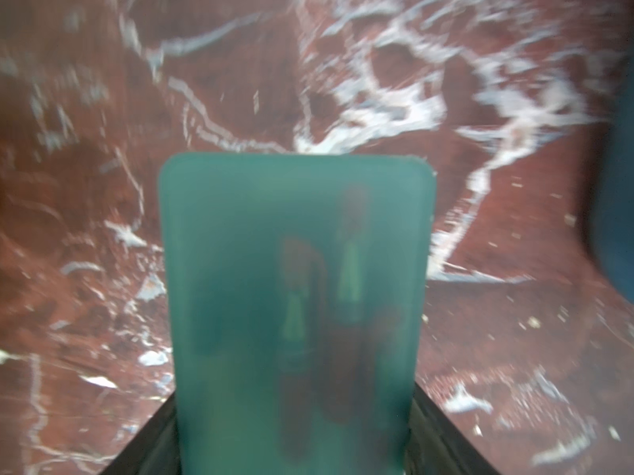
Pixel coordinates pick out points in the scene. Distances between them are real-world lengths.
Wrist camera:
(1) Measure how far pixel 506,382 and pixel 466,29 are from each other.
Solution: Somewhere around 16.4 cm.
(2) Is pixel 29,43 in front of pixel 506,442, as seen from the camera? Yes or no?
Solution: yes
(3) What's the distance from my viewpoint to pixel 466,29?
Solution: It's about 12.8 cm away.
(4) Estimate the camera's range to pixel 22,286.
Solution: Depth: 11.3 cm.
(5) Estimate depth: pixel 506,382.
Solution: The depth is 14.5 cm.
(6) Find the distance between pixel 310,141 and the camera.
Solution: Depth: 12.4 cm.
